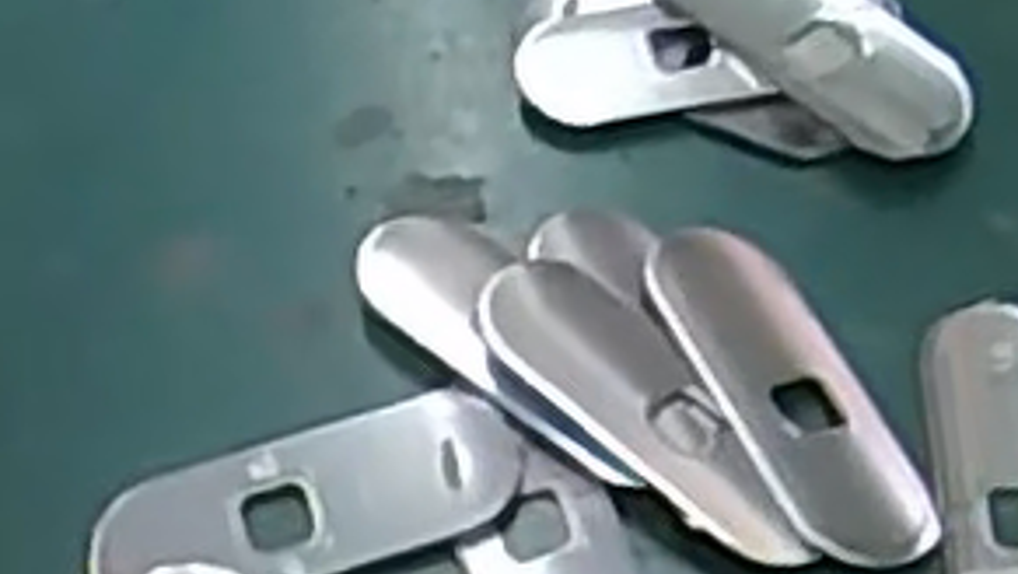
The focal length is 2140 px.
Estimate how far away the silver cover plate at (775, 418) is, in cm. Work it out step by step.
Endpoints: (685, 230), (899, 570)
Real size ≈ 4.8 cm
Size in pixels = √((899 − 685)² + (570 − 230)²) = 402 px
Depth = focal length × real size ÷ size in pixels = 2140 × 4.8 ÷ 402 = 25.6 cm
